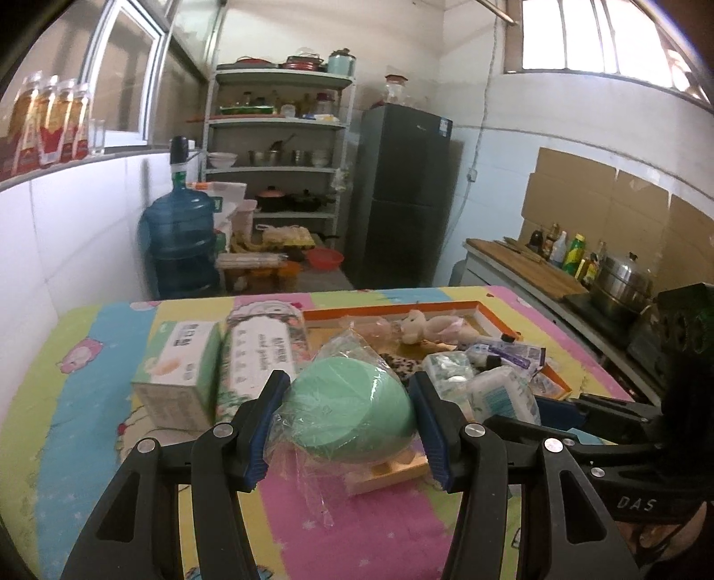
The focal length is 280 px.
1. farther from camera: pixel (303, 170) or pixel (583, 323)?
Pixel (303, 170)
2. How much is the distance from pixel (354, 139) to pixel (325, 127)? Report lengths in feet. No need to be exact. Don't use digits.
One foot
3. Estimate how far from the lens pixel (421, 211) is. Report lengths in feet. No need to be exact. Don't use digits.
Seven feet
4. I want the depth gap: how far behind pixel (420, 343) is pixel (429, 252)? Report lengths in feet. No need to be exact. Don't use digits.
Six feet
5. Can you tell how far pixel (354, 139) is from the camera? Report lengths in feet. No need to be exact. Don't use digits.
Six feet
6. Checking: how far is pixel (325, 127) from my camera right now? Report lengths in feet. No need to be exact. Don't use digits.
Six feet
